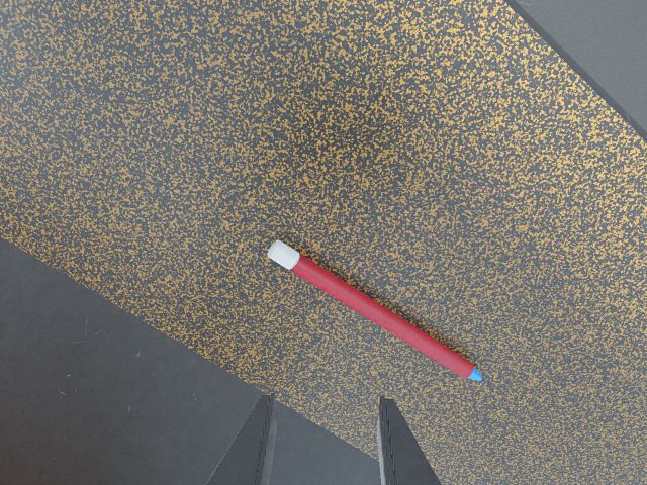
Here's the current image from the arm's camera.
does the gripper need to shift right to line up with the pen
True or false?
Answer: True.
How far left or right of the fingertips is the spot at <453, 255>? Roughly is fine.
Answer: Should be 6 cm right.
Gripper fingertips — closer to the spot at <3, 409> or the spot at <599, 301>?
Answer: The spot at <599, 301> sits closer.
